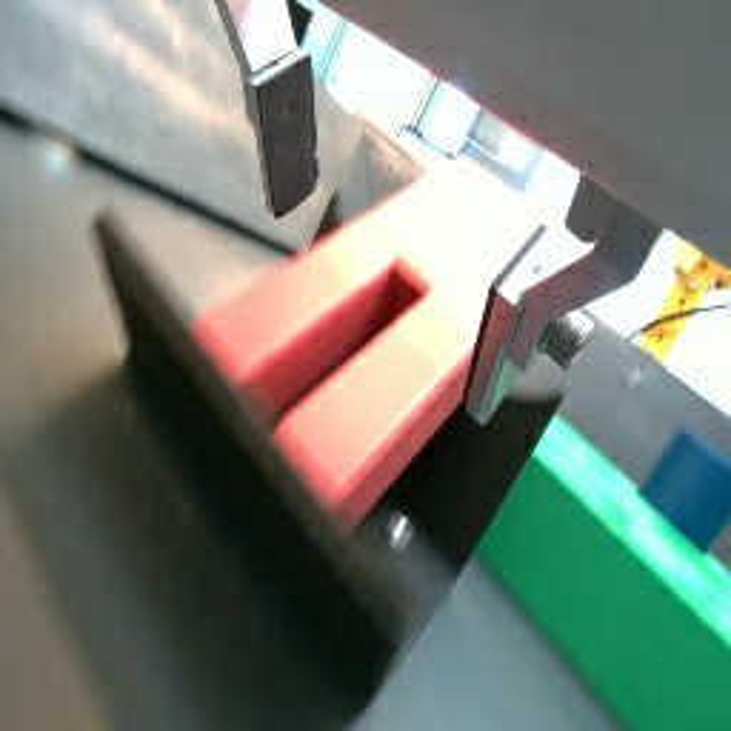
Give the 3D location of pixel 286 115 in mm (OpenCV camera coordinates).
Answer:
(-25, -66, 157)

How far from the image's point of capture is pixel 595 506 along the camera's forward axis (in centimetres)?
19.5

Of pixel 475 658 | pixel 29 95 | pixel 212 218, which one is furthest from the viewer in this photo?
pixel 212 218

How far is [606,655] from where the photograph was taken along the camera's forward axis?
188 millimetres

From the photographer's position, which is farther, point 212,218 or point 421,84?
point 421,84

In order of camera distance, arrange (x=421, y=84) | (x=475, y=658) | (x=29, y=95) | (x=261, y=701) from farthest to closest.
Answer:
(x=421, y=84)
(x=29, y=95)
(x=475, y=658)
(x=261, y=701)

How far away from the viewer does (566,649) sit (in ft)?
0.643

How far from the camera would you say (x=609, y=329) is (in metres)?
0.545

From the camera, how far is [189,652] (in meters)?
0.094

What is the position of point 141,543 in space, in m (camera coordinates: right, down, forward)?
(-0.052, 0.032, 0.106)

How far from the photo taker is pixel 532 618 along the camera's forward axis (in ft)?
0.669

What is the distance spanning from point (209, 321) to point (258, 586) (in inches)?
2.33

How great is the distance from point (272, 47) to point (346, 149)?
0.502 metres

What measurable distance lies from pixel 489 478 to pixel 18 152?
261 millimetres

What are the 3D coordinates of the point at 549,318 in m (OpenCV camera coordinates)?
(0.047, -0.009, 0.108)

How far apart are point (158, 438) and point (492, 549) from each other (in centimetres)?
15.6

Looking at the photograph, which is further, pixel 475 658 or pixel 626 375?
pixel 626 375

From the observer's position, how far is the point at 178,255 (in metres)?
0.265

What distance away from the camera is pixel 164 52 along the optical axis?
347 millimetres

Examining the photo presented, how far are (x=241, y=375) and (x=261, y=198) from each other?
0.335m

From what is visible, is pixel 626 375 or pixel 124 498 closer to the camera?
pixel 124 498

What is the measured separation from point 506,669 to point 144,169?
1.041 feet

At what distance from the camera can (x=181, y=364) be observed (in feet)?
0.366
